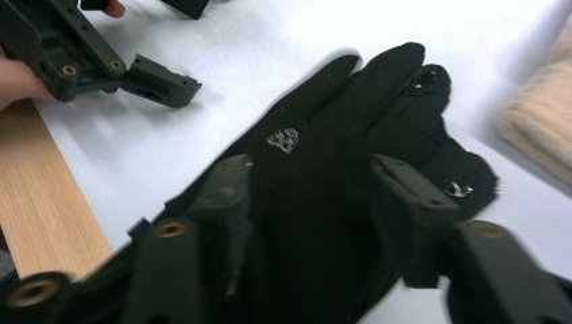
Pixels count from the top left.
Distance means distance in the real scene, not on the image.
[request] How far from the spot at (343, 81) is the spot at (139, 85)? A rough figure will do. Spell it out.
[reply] twelve centimetres
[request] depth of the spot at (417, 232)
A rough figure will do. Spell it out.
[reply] seven centimetres
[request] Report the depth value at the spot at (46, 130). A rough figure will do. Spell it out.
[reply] nineteen centimetres
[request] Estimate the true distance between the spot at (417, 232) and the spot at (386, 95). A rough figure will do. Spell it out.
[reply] twelve centimetres
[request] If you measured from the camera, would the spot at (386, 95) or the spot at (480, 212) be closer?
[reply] the spot at (480, 212)
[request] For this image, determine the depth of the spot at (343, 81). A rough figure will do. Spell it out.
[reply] eighteen centimetres
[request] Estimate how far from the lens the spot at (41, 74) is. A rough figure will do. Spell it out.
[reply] fifteen centimetres
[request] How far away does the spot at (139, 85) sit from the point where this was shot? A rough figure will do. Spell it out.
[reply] seventeen centimetres
